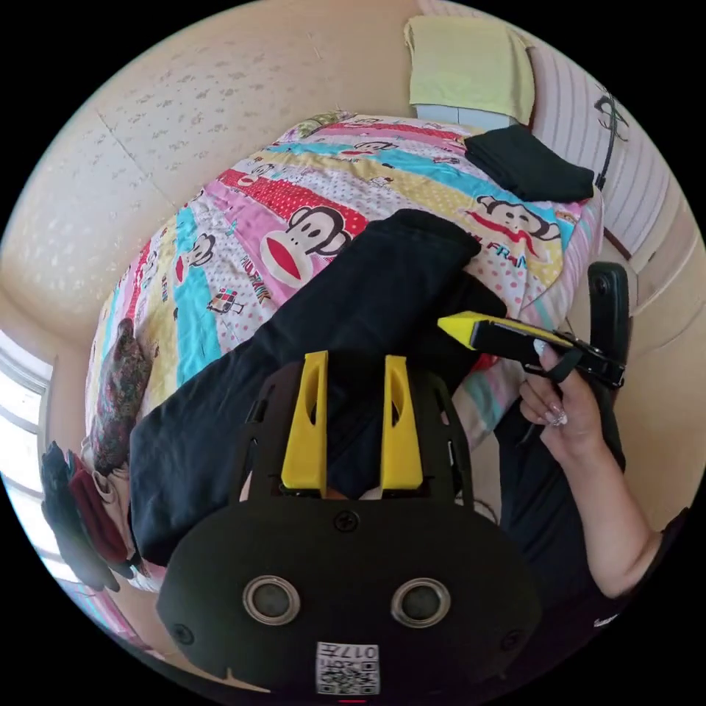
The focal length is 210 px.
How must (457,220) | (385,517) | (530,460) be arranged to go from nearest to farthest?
(385,517)
(530,460)
(457,220)

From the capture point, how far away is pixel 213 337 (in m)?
0.31

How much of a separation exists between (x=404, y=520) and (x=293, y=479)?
3.7cm

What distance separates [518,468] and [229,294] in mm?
603

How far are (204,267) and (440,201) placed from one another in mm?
577

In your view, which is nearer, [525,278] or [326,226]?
[525,278]

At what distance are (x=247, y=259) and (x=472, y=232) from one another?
44.9 cm

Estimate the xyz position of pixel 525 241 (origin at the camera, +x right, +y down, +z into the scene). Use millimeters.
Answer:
(288, -201, 244)

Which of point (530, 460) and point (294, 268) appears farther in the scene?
point (294, 268)

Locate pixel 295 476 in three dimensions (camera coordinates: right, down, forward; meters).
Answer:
(-0.020, 0.039, 0.062)

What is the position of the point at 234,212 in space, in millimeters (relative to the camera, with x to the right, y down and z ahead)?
(-401, -495, 518)

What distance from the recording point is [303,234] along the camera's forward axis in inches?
14.39

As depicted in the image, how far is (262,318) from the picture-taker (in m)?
0.31

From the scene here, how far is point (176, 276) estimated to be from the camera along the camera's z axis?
447mm

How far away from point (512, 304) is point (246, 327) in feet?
1.29

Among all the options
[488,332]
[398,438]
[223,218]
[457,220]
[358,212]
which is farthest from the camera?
[223,218]

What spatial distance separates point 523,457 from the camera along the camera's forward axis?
0.762 feet

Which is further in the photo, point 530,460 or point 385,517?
point 530,460

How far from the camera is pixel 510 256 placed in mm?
243

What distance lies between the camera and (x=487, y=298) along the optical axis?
194mm

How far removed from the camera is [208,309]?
0.35 m

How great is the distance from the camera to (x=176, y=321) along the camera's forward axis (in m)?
0.38

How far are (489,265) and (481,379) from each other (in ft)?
0.56
